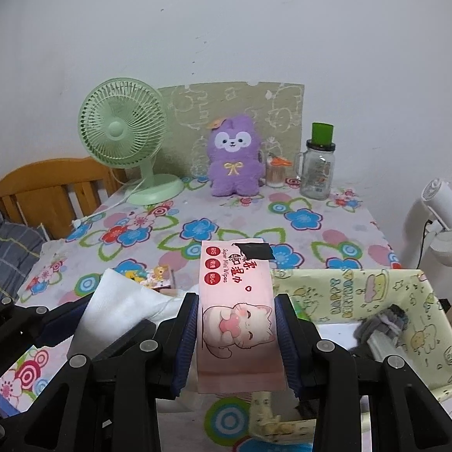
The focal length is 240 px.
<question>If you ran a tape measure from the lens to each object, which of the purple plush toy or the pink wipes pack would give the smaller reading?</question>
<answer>the pink wipes pack</answer>
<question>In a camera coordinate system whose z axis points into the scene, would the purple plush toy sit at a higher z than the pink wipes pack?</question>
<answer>yes</answer>
